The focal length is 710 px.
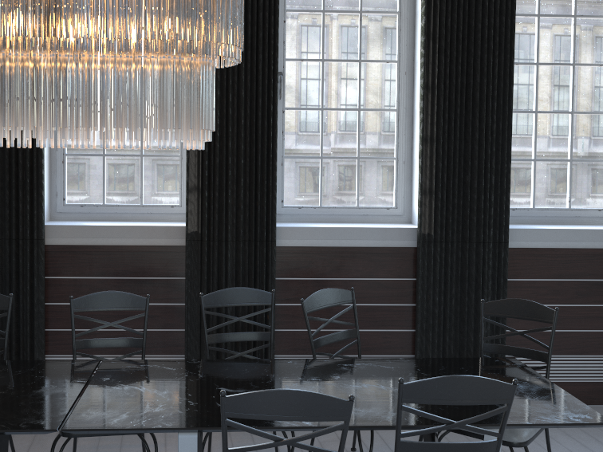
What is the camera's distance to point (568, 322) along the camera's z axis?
4948 millimetres

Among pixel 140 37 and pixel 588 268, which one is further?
pixel 588 268

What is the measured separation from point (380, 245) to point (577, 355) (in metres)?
1.56

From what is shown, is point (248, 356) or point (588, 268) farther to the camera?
point (588, 268)

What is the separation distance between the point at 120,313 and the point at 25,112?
2.27m

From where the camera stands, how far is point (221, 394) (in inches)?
84.3

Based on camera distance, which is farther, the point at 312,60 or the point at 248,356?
the point at 312,60

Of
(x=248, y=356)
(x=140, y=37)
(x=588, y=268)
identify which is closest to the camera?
(x=140, y=37)

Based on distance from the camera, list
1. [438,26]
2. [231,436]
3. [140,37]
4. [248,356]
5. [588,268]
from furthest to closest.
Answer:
[588,268] → [438,26] → [231,436] → [248,356] → [140,37]

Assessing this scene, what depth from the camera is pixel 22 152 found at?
14.6 feet

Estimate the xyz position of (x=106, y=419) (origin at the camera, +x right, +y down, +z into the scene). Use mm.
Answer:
(-706, 701, 2557)

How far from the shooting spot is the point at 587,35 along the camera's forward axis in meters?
5.16

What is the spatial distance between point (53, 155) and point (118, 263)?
93 cm

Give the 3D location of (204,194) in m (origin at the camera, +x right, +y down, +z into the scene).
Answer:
(-0.63, -0.20, 4.56)

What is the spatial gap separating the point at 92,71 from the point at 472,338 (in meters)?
3.10

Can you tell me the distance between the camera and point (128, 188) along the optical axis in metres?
4.94

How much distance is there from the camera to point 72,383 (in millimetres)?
2954

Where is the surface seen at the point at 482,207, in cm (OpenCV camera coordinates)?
(119, -12, 472)

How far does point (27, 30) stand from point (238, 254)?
2.37 meters

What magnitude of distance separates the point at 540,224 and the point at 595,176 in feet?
1.76

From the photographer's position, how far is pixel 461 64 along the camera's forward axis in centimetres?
468

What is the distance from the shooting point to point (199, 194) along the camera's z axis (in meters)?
4.56

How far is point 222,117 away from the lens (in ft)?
14.9
